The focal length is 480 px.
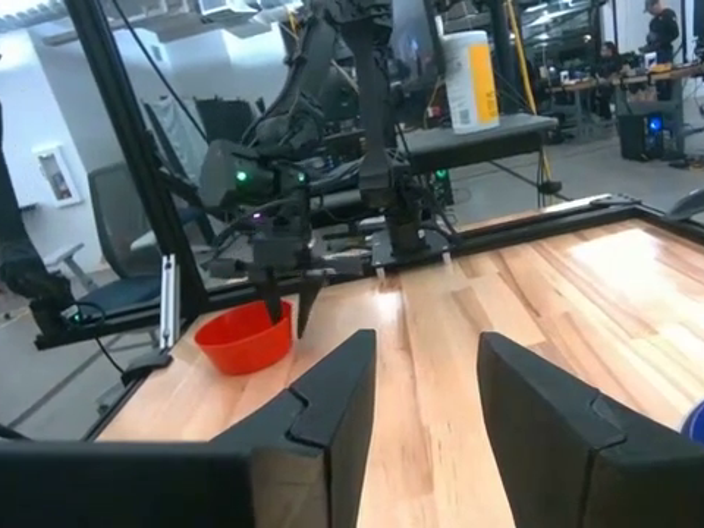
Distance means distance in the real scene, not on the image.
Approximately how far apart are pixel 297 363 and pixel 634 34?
4829 mm

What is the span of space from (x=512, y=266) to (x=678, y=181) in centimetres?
339.4

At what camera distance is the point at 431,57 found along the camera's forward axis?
41.49 inches

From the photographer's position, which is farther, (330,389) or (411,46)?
(411,46)

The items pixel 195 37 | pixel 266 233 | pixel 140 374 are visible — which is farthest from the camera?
pixel 195 37

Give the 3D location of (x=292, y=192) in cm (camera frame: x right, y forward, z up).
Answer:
(-6.9, 57.4, 8.4)

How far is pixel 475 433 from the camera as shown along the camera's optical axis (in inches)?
14.04

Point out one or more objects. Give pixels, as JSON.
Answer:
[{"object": "red bowl", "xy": [244, 341]}]

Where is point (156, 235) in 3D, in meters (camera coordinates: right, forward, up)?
(-0.298, 0.754, 0.044)

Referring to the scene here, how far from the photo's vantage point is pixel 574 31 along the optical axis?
4.29m

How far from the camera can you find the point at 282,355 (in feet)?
1.85

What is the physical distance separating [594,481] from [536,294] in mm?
530

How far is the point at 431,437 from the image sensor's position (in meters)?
0.36

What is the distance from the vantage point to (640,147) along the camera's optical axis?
3960 millimetres

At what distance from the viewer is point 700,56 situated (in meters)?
3.59

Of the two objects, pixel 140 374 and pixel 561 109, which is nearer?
pixel 140 374

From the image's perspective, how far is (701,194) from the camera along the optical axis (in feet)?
2.05

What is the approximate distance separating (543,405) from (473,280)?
22.97 inches
